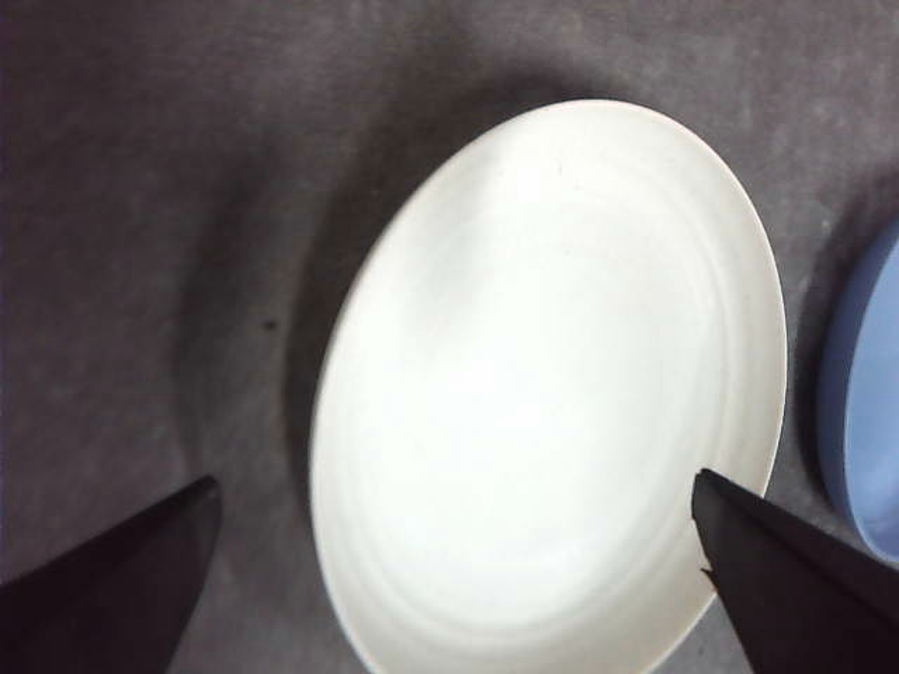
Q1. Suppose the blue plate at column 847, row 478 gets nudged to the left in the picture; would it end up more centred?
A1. yes

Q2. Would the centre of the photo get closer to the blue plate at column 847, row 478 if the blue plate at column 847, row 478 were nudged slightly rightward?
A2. no

